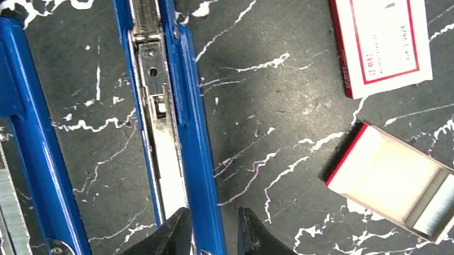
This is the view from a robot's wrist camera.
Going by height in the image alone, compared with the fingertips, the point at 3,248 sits lower.
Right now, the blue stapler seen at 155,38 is 8.1 centimeters from the gripper tips.
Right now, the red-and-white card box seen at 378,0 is 12.3 centimeters from the gripper tips.
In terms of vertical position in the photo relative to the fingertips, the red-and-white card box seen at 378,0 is further up.
